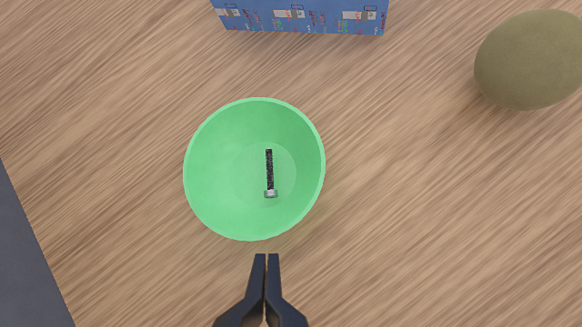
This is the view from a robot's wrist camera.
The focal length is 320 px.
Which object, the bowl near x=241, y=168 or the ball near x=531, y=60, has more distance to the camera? The bowl
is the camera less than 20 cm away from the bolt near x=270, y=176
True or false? False
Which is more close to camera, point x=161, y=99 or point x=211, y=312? Point x=211, y=312
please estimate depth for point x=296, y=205 Around 23.8 cm
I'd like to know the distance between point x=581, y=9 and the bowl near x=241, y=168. Around 30.4 cm
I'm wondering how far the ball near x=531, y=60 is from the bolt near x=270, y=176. Around 18.8 cm
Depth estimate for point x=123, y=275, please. Around 26.6 cm
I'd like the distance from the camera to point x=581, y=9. Around 25.4 cm
